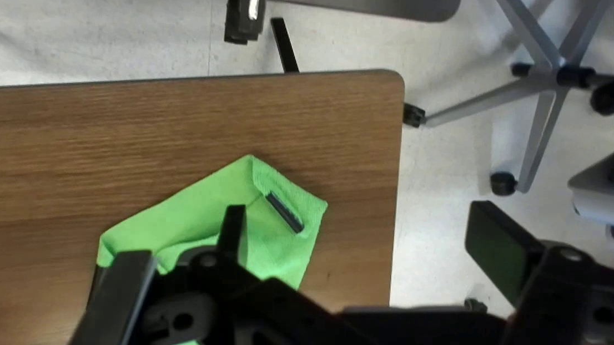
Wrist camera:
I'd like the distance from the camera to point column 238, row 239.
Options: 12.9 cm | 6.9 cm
12.9 cm
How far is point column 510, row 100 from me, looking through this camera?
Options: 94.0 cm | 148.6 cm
94.0 cm
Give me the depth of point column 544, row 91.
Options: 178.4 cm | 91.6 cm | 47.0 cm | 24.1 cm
91.6 cm
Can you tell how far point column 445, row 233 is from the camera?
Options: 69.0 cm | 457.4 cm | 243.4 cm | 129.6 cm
129.6 cm
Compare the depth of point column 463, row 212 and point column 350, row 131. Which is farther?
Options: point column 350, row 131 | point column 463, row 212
point column 463, row 212
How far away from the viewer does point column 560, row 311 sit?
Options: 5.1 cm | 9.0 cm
9.0 cm
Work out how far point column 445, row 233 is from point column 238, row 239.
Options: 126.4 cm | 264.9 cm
126.4 cm
